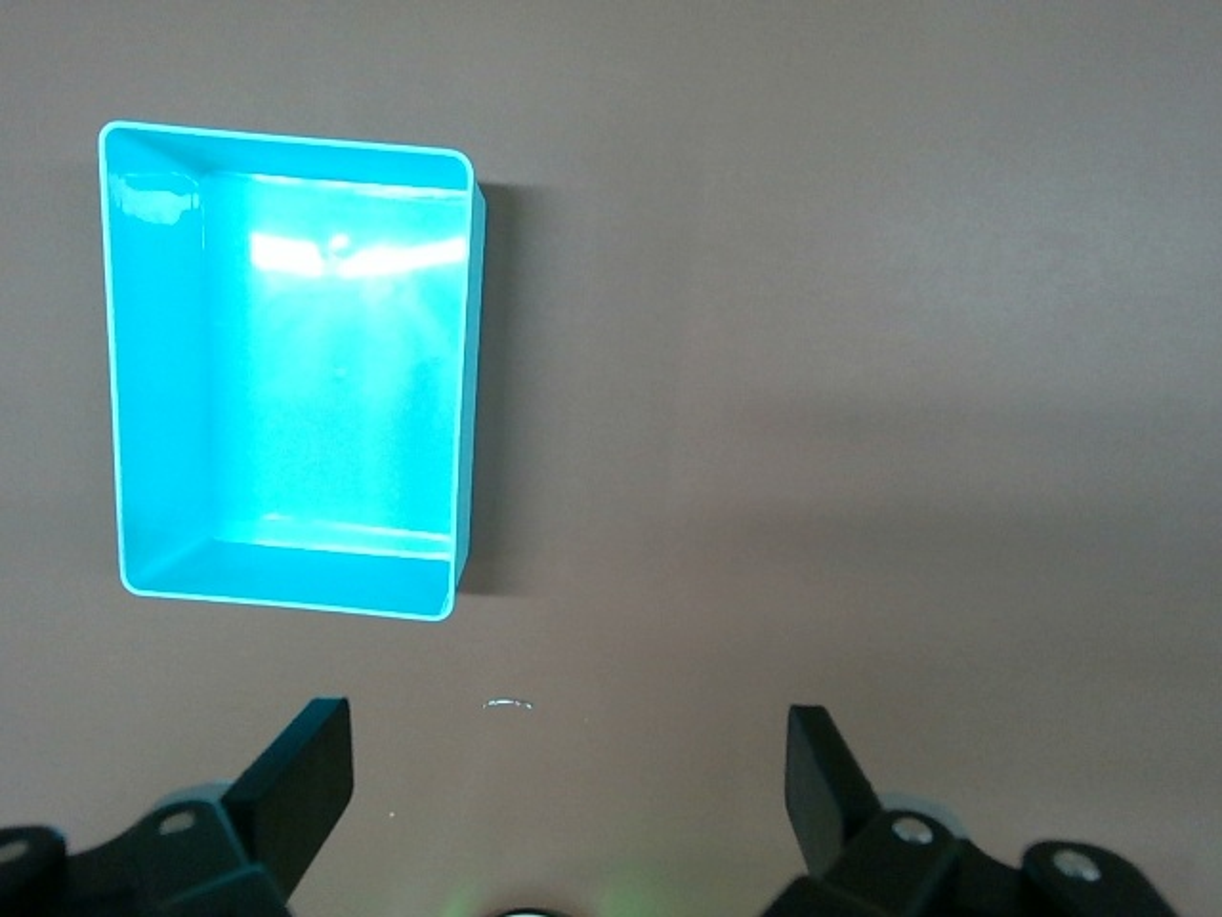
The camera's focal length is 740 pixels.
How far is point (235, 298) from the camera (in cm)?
58.4
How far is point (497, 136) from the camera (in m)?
0.565
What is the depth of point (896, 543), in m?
0.624
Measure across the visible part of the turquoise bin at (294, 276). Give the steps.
Physical size ≈ 31.8 cm
Edges: (271, 605), (294, 138)
Apparent size = √((294 − 271)² + (605 − 138)²) = 468 px
